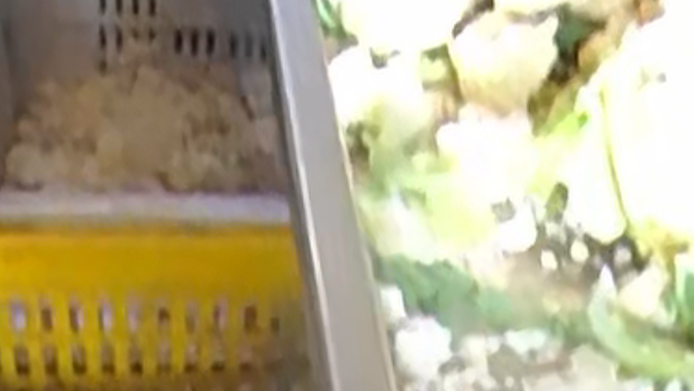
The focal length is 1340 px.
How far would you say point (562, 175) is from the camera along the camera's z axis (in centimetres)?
52.3

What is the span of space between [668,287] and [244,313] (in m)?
0.33

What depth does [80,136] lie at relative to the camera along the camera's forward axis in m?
0.95

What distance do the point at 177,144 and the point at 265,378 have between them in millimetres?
249

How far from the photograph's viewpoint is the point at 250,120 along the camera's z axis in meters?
1.08

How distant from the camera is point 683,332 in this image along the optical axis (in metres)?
0.48

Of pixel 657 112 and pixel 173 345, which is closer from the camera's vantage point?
pixel 657 112

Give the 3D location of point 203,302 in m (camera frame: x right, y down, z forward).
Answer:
(-0.081, 0.060, 0.753)

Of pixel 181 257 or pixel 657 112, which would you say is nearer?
pixel 657 112

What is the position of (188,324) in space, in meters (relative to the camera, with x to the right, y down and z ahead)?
(-0.091, 0.074, 0.764)

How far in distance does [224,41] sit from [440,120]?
70.7cm

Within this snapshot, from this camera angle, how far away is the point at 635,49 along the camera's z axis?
1.676 ft

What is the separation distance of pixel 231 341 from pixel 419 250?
27.7cm

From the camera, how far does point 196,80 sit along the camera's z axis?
1273mm

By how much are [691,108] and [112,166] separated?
503 millimetres

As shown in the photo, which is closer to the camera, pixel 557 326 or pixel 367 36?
pixel 557 326

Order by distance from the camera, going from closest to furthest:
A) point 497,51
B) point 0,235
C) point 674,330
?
1. point 674,330
2. point 497,51
3. point 0,235

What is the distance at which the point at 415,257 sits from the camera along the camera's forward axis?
517mm

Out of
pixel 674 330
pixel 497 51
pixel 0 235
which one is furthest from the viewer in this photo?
pixel 0 235

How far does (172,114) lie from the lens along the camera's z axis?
97.2cm

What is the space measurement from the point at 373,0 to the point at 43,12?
74.2cm

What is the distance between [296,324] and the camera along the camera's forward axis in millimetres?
765

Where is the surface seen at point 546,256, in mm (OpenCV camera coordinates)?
(78, 24, 529)
